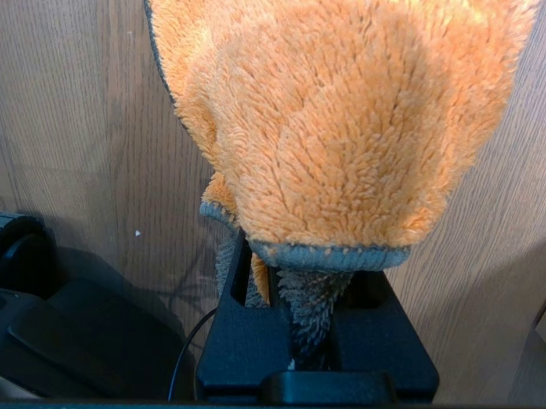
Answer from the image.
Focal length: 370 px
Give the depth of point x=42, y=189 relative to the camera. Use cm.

47.1 centimetres

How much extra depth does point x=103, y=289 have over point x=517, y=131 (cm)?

9.8 centimetres

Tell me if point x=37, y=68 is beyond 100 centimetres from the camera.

No

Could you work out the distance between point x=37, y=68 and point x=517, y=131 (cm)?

53.0 centimetres

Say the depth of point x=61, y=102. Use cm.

42.1 centimetres

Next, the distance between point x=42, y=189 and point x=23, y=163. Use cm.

3.8 centimetres

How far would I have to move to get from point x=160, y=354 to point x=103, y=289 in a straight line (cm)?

11.8 centimetres

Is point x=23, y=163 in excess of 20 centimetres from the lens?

Yes

